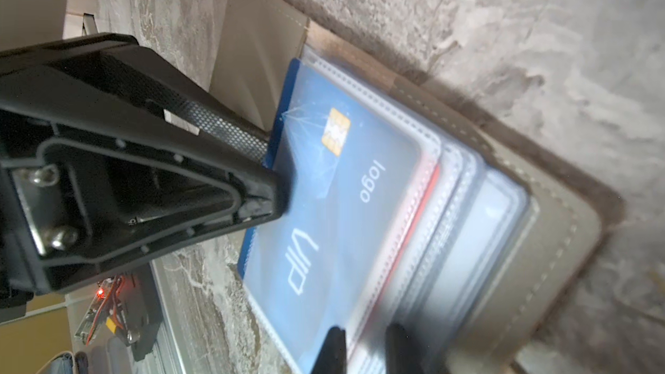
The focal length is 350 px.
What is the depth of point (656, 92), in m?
0.06
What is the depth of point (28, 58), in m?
0.11
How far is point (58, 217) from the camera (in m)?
0.11
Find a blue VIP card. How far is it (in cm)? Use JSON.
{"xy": [346, 158], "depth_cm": 9.9}
